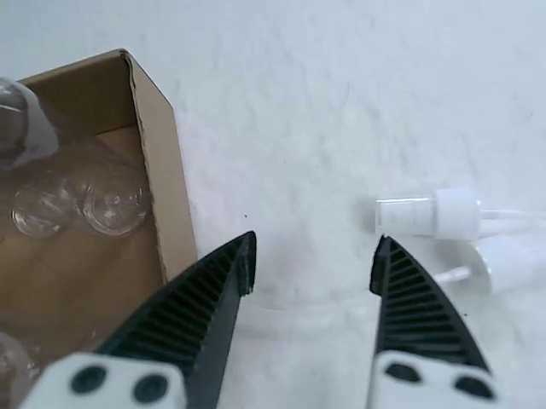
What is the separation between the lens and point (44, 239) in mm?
211

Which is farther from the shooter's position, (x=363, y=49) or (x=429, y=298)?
(x=363, y=49)

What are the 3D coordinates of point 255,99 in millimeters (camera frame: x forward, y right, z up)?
(225, -15, 62)

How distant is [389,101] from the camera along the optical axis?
0.695 ft

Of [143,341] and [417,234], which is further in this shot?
[417,234]

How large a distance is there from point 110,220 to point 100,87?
69 millimetres

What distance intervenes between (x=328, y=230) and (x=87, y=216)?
0.432ft

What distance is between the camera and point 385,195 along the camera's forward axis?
195 millimetres

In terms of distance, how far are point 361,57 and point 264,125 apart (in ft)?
0.228

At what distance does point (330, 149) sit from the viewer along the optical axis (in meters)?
0.208

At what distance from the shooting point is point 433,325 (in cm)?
9.1

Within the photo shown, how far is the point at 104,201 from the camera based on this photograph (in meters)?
0.213

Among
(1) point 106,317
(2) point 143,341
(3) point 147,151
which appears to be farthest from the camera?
(1) point 106,317

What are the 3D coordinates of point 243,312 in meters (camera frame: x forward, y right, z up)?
(0.187, -0.018, -0.052)

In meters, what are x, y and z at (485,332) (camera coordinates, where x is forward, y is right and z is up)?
(0.168, 0.089, -0.056)

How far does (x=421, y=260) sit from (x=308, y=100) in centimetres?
10.6

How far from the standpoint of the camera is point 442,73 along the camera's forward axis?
0.698 feet

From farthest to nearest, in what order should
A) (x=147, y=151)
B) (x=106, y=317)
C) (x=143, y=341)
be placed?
1. (x=106, y=317)
2. (x=147, y=151)
3. (x=143, y=341)

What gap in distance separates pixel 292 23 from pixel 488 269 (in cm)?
17.8

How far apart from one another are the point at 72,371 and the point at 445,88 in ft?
0.690

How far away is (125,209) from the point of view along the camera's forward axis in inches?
8.26

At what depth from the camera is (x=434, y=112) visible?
8.11 inches

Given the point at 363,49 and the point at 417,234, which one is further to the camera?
the point at 363,49
